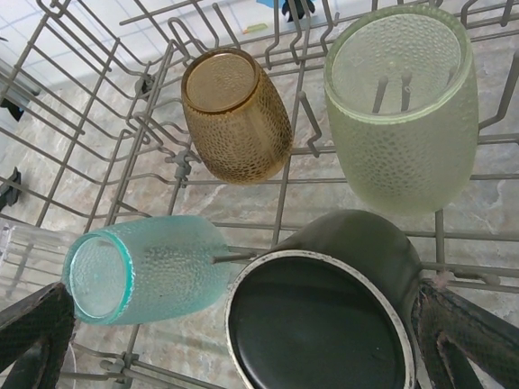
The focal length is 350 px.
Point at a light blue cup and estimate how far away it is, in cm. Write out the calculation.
Position in the image: (145, 267)
Opposite edges: (137, 220), (155, 320)
Size in pixels = √((155 − 137)² + (320 − 220)²) = 102 px
Actual size ≈ 6.3 cm
Depth = focal length × actual size ÷ size in pixels = 350 × 6.3 ÷ 102 = 21.6 cm
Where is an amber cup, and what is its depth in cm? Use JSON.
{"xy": [235, 114], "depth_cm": 20.3}
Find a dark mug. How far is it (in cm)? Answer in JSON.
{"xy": [321, 317], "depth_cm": 14.4}
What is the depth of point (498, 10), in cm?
30.8
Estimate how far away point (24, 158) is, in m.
0.58
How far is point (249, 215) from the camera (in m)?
0.33
